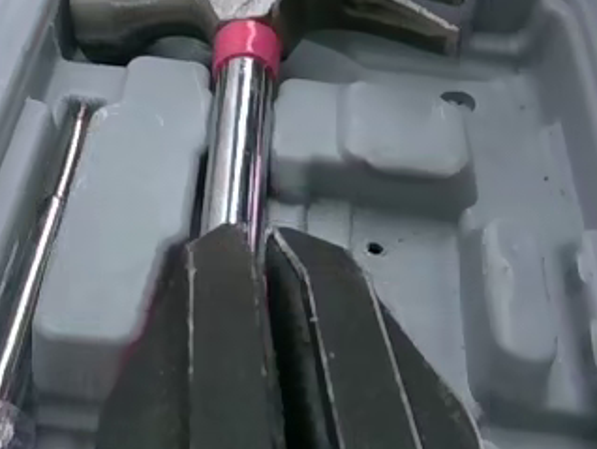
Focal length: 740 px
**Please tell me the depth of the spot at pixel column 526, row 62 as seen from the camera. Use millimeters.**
It's about 164 millimeters away.

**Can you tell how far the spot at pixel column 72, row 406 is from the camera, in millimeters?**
102 millimeters from the camera.

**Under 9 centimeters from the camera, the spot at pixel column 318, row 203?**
No

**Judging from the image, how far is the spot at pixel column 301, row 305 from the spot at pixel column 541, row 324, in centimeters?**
It's about 5.4 centimeters.

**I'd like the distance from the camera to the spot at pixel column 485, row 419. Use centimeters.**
Somewhere near 11.4 centimeters.

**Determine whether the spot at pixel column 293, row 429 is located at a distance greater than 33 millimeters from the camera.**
Yes

